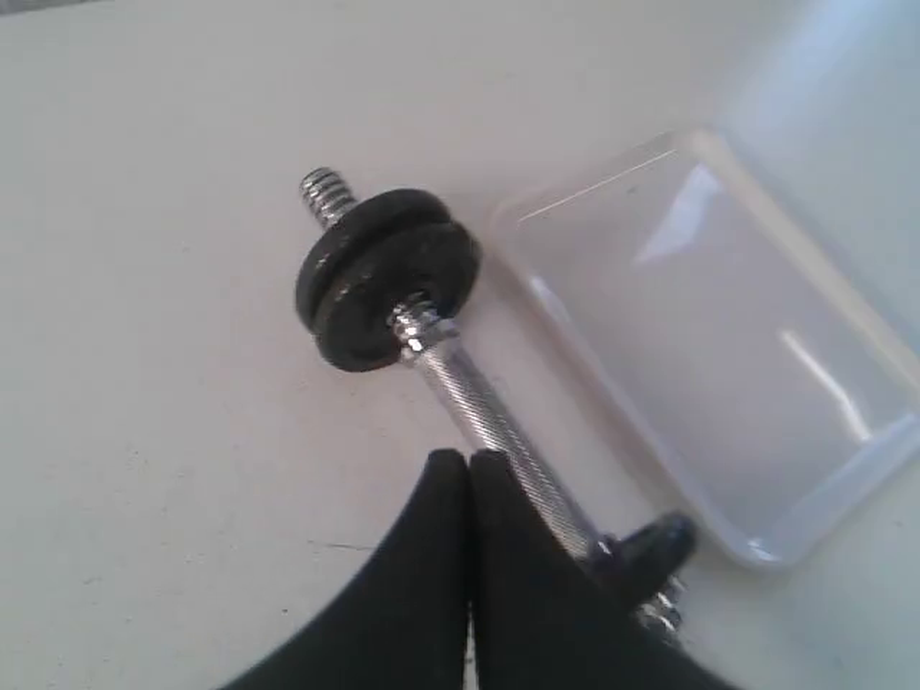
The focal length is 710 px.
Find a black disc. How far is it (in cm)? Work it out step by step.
Location: (429, 259)
Opposite edges: (322, 352), (469, 235)
Span in pixels = √((469 - 322)² + (352 - 235)²) = 188 px
Physical span ≈ 9.2 cm
Distance = focal length · physical span / span in pixels = 710 · 9.2 / 188 = 34.7 cm
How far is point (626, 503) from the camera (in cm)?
37.4
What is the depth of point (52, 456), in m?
0.334
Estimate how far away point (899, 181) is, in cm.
53.1
